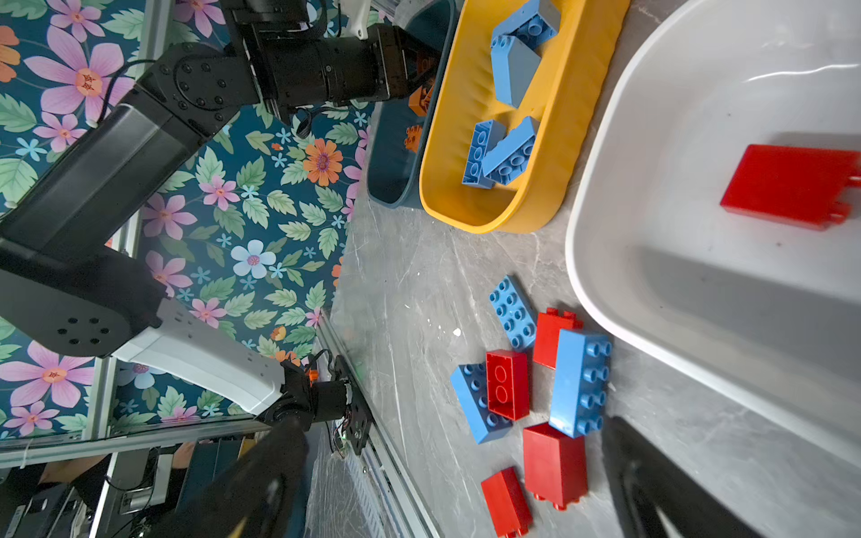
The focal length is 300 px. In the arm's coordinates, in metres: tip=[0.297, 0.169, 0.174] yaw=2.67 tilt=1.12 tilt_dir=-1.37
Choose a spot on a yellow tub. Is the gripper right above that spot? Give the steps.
Yellow tub: at (515, 208)
Spot straight below the gripper: (653, 403)
Offset right in the picture ≈ -0.041 m
Offset up in the picture ≈ 0.123 m
Picture right, in the arm's axes = (cos(yaw), sin(yaw)) = (cos(2.67), sin(2.67)) = (-0.891, 0.454)
Picture up, in the arm's axes = (-sin(yaw), cos(yaw)) = (-0.454, -0.891)
Move = offset right × picture right + offset up × picture up = -0.041 × (-0.891, 0.454) + 0.123 × (-0.454, -0.891) = (-0.019, -0.128) m
Target = tip + move = (0.297, 0.169) + (-0.019, -0.128) = (0.278, 0.041) m
Length of the move = √((-0.019)² + (-0.128)²) = 0.129 m
Lined up (within 0.02 m)? 0.129 ≥ 0.02, so no
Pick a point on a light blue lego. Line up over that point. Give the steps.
Light blue lego: at (578, 402)
Spot straight below the gripper: (653, 403)
Offset right in the picture ≈ -0.034 m
Offset up in the picture ≈ 0.000 m
Picture right, in the arm's axes = (cos(yaw), sin(yaw)) = (cos(2.67), sin(2.67)) = (-0.891, 0.454)
Picture up, in the arm's axes = (-sin(yaw), cos(yaw)) = (-0.454, -0.891)
Move = offset right × picture right + offset up × picture up = -0.034 × (-0.891, 0.454) + 0.000 × (-0.454, -0.891) = (0.030, -0.015) m
Target = tip + move = (0.297, 0.169) + (0.030, -0.015) = (0.327, 0.154) m
Length of the move = √(0.030² + (-0.015)²) = 0.034 m
Lined up to begin with (within 0.02 m)? 0.034 ≥ 0.02, so no
